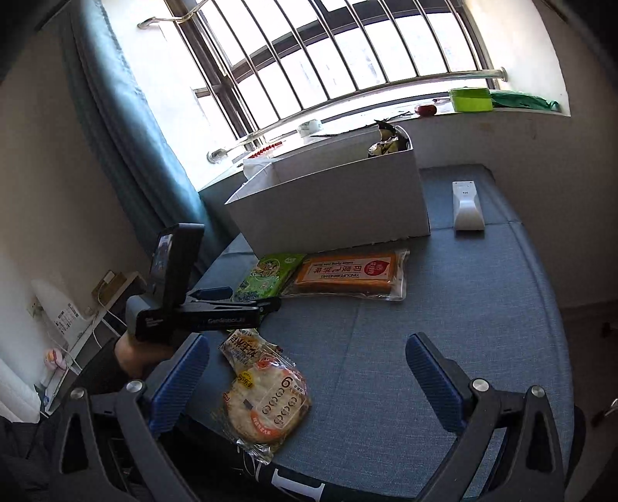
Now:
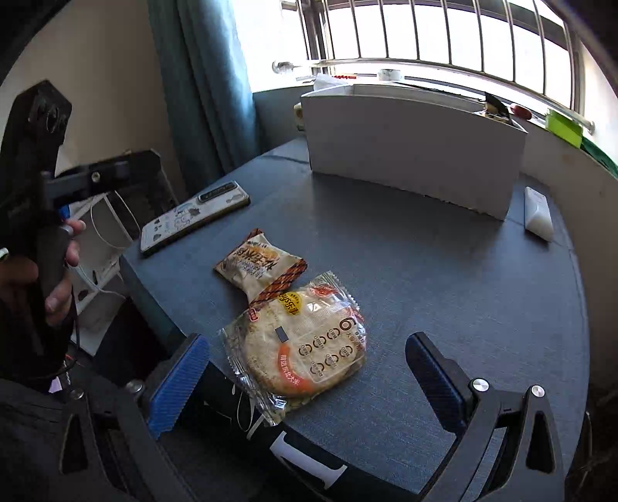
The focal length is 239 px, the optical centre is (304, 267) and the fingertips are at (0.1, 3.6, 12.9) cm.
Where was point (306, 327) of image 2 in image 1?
[262, 394]
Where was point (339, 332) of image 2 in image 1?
[283, 390]
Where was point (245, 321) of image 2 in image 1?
[227, 402]
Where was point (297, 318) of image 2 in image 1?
[254, 389]
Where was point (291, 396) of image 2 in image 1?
[270, 442]
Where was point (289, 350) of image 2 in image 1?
[256, 413]
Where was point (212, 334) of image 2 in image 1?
[212, 417]
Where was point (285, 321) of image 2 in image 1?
[247, 394]
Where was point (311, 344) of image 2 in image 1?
[268, 404]
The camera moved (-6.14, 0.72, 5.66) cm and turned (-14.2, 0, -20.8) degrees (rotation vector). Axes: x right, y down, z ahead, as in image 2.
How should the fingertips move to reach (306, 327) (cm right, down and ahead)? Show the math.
Match in image 1: (262, 394)
Lens distortion: too large to triangulate
Depth by eye ≈ 14.3 cm
Right of the camera = (x - centre x) · depth / focal length = (306 - 304) · 14.3 / 239 = 0.1 cm
Down from the camera = (y - centre y) · depth / focal length = (327 - 267) · 14.3 / 239 = 3.6 cm
Offset = (right, down, depth) - fingertips = (0.1, 3.6, 14.3) - (0.1, 3.6, 12.9) = (0.0, 0.0, 1.4) cm
Would closing now pinch that exact spot? maybe
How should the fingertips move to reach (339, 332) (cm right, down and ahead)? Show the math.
Match in image 1: (283, 390)
Lens distortion: too large to triangulate
Depth by eye ≈ 13.9 cm
Right of the camera = (x - centre x) · depth / focal length = (339 - 304) · 13.9 / 239 = 2.0 cm
Down from the camera = (y - centre y) · depth / focal length = (332 - 267) · 13.9 / 239 = 3.8 cm
Offset = (right, down, depth) - fingertips = (2.0, 3.8, 13.9) - (0.1, 3.6, 12.9) = (1.9, 0.2, 1.0) cm
Would closing now pinch that exact spot? maybe
